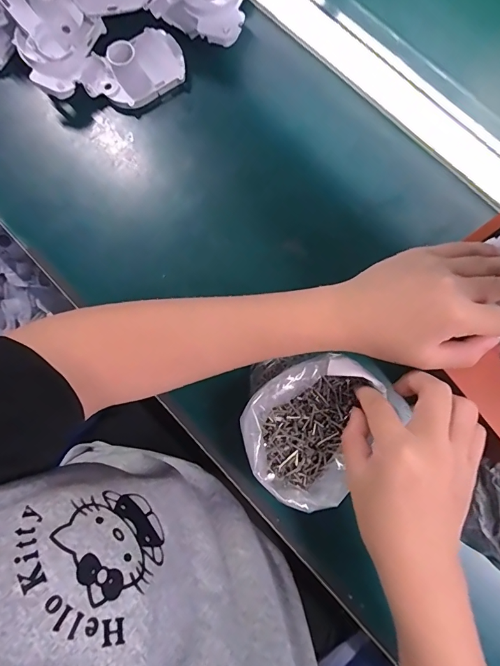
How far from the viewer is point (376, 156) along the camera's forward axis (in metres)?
0.408

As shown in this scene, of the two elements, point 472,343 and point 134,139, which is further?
point 134,139

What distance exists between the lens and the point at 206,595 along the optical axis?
10.54 inches

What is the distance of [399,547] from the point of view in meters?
0.227

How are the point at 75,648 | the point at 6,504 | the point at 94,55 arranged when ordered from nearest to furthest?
the point at 75,648 < the point at 6,504 < the point at 94,55

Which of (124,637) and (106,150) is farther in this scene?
(106,150)

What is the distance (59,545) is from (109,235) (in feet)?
0.916

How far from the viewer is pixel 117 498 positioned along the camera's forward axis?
0.256 metres

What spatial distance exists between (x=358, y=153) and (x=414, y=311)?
0.775 ft

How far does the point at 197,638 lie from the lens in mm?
237

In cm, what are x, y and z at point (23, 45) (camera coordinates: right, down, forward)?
(-21.2, -26.9, 37.1)

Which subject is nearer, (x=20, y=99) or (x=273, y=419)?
(x=273, y=419)

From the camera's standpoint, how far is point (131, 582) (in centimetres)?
21.4

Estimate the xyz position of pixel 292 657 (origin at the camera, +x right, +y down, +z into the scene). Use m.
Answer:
(0.027, 0.208, 0.248)

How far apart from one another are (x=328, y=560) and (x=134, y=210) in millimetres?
366

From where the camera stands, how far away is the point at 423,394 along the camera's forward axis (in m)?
0.250

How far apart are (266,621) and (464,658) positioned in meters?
0.121

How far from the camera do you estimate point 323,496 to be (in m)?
0.292

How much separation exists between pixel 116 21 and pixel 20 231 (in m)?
0.228

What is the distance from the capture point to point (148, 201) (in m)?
0.391

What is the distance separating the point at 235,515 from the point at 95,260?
27.8 cm

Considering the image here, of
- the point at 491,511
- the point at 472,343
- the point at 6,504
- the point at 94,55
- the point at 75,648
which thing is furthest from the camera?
the point at 94,55

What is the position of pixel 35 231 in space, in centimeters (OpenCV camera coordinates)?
(-21.0, -10.0, 38.4)
